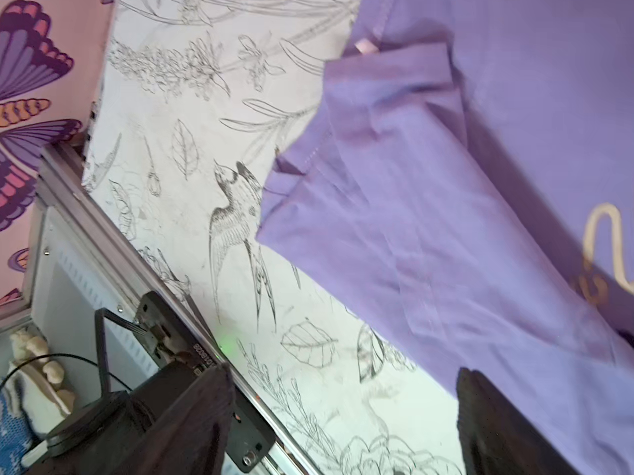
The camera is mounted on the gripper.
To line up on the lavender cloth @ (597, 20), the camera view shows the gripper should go up.
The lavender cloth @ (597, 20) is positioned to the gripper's right.
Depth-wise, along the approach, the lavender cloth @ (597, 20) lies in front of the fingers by 0.11 m.
